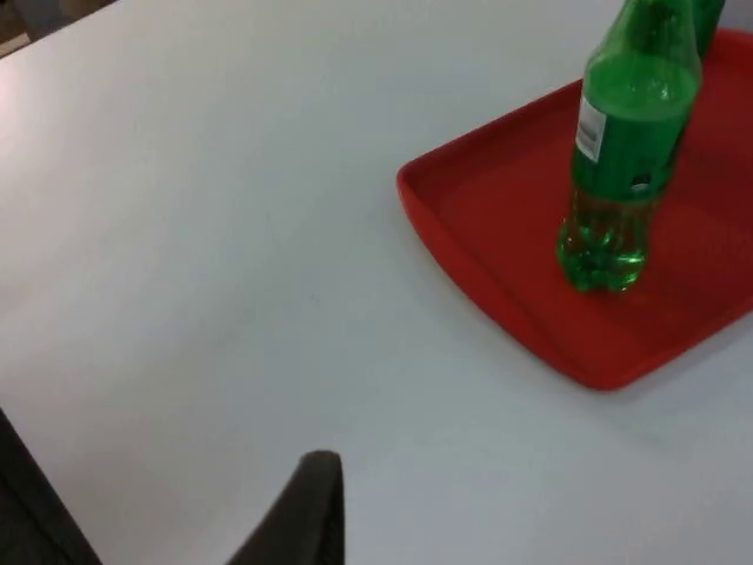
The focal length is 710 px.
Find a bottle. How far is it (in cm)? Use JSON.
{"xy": [641, 81], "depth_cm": 39.3}
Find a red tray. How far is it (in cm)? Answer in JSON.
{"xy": [485, 199], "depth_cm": 58.6}
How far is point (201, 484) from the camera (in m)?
0.457
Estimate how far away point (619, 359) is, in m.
0.480
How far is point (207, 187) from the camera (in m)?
0.635
